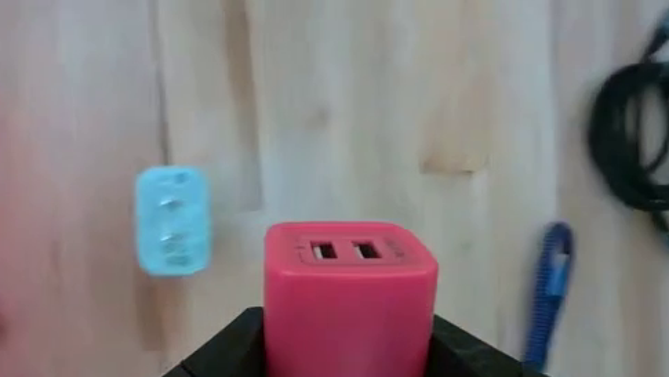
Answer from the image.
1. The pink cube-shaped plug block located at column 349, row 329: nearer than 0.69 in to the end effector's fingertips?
no
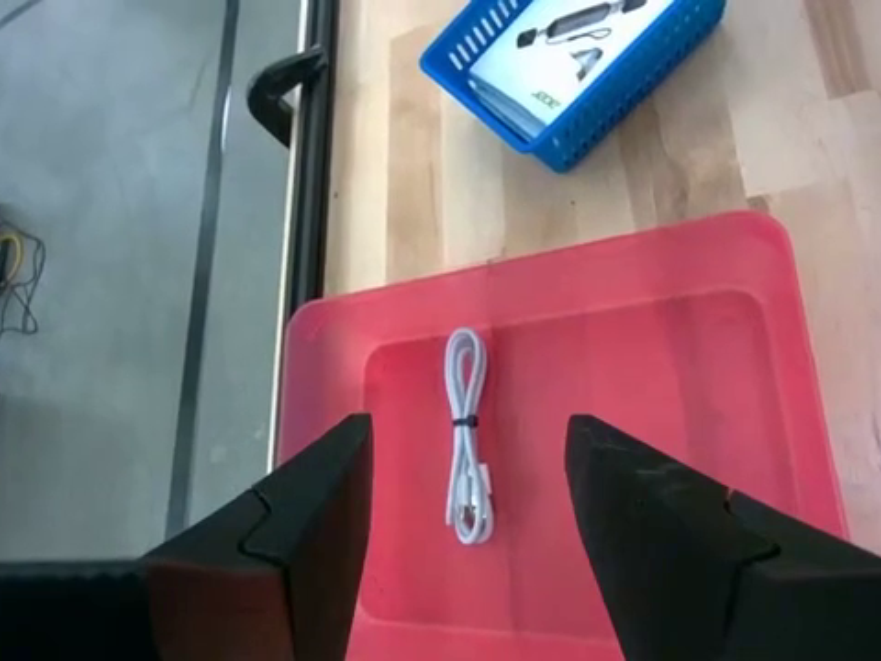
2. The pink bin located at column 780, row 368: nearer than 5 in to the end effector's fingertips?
no
